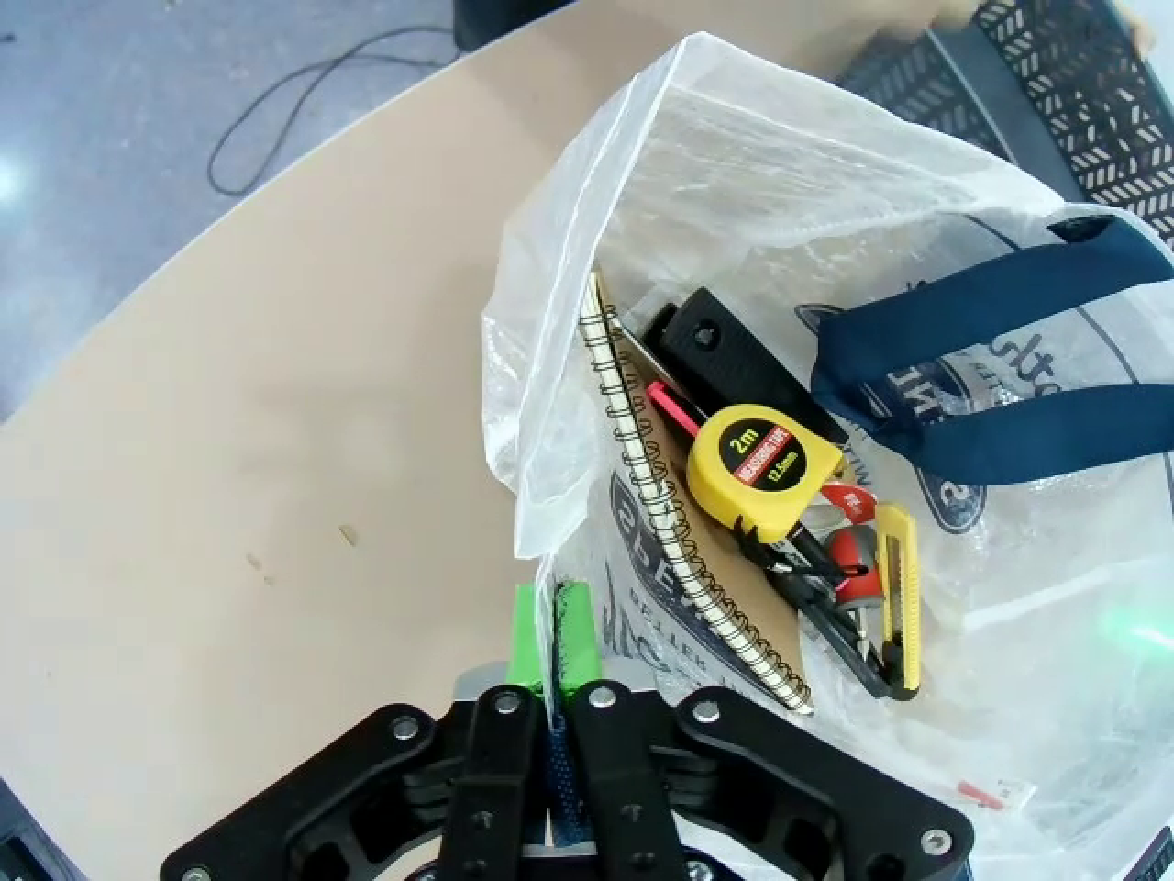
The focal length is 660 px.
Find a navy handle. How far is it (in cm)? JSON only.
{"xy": [1061, 432], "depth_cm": 20.4}
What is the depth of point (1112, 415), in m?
0.18
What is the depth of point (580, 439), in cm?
15.8
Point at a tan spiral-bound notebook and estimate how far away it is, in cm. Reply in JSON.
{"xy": [694, 560], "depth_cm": 20.5}
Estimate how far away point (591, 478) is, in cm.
15.8
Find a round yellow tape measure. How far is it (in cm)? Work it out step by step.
Position in the image: (760, 467)
Opposite edges: (724, 523), (788, 416)
Span in pixels = sqrt((788 - 724)^2 + (523 - 416)^2) = 125 px
Physical span: about 4.9 cm
Distance from the camera = focal length * physical span / span in pixels = 660 * 4.9 / 125 = 25.9 cm
